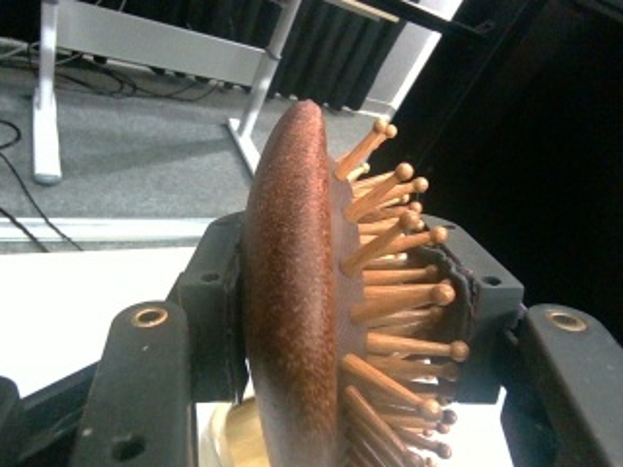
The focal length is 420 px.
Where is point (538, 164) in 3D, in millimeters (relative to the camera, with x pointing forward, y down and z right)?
(1266, -203, 664)

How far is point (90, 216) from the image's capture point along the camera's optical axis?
1.178 m

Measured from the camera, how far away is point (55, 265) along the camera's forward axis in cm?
32.8

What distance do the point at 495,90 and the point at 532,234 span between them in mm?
452

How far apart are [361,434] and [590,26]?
1.455 meters

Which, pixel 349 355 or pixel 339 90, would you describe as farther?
pixel 339 90

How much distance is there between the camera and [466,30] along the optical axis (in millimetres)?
1186

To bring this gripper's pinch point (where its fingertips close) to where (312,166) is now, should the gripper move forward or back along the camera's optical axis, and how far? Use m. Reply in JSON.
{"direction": "back", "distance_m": 0.030}

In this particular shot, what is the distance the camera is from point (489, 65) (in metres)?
1.241

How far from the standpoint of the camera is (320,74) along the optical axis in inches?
87.47

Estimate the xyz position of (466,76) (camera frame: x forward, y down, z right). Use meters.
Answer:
(1.260, -0.461, 0.454)

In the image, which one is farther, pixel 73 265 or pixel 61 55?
pixel 61 55

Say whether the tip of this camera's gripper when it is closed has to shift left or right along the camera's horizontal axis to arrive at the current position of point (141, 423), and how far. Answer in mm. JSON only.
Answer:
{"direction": "left", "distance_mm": 25}

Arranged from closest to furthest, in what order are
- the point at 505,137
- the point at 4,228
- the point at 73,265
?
the point at 73,265 → the point at 4,228 → the point at 505,137

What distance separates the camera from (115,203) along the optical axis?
1253mm

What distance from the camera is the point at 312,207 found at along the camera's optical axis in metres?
0.078

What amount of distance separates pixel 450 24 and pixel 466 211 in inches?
24.01

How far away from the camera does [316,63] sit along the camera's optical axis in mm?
2156

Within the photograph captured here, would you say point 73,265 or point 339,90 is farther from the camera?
point 339,90

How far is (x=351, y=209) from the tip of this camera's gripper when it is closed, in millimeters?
17

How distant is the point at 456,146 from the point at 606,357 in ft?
4.782

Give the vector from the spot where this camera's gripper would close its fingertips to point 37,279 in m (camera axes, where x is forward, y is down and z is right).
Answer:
(0.200, 0.028, -0.214)

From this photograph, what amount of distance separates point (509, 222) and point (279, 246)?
4.584ft

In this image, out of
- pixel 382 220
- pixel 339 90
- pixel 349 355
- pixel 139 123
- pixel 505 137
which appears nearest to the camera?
pixel 349 355

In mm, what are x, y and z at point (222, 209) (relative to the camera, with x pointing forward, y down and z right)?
(1442, -84, -305)

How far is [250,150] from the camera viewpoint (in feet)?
5.621
